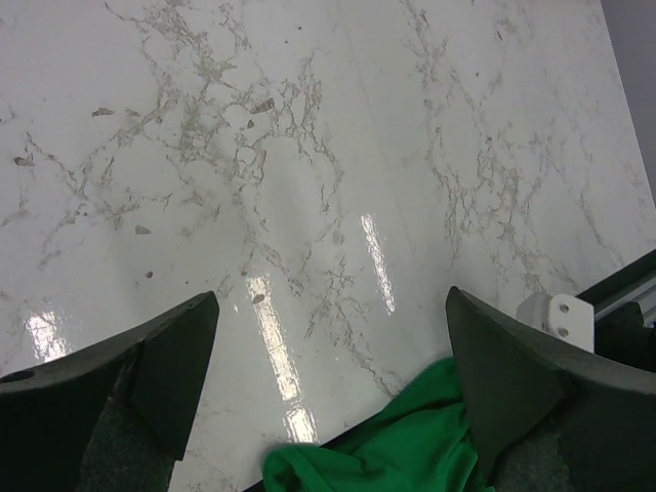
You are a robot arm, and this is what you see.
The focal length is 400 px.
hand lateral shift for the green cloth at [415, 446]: 0.08 metres right
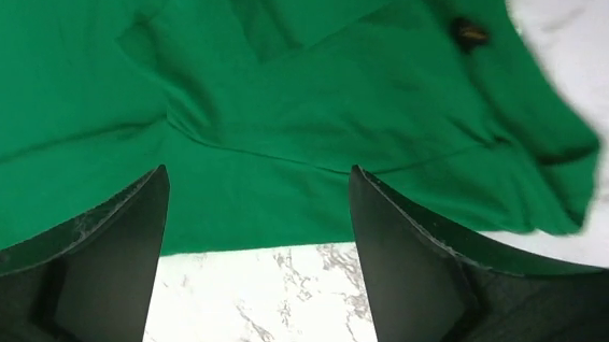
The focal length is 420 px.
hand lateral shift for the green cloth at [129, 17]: 0.09 metres left
